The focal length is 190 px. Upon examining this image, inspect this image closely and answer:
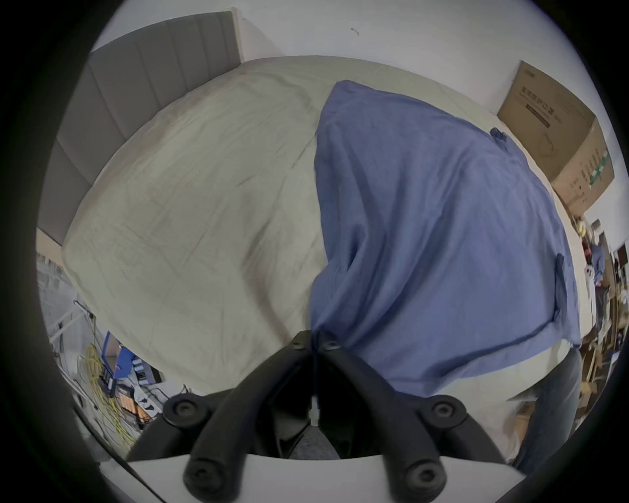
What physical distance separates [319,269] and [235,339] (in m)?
0.077

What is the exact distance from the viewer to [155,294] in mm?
116

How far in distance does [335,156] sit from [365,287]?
13.3 cm

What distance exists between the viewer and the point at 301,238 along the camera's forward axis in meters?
0.141

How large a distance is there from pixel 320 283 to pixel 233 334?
0.070 metres

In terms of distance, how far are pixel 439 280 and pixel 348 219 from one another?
90mm

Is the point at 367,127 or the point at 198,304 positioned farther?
the point at 367,127

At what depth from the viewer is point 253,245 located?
0.447 feet

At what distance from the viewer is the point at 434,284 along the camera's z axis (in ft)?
0.413

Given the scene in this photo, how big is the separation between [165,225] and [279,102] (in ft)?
0.892

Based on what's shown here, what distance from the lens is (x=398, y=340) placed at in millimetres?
113

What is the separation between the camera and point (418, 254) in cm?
13.7

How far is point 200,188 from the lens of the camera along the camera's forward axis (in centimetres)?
16.3

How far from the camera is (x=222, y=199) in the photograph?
156 millimetres

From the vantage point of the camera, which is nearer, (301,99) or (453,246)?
(453,246)

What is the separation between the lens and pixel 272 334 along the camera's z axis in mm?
111

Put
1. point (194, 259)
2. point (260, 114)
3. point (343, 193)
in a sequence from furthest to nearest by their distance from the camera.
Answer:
point (260, 114)
point (343, 193)
point (194, 259)

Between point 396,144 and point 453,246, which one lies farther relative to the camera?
point 396,144

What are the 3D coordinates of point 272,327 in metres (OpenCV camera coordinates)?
(-0.027, 0.049, 0.113)

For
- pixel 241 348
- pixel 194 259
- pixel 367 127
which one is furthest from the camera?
pixel 367 127

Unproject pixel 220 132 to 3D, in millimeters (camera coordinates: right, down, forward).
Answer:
(-139, -176, 212)

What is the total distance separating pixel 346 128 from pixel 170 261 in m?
0.245

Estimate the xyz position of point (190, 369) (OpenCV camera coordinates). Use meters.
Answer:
(-0.090, 0.084, 0.096)
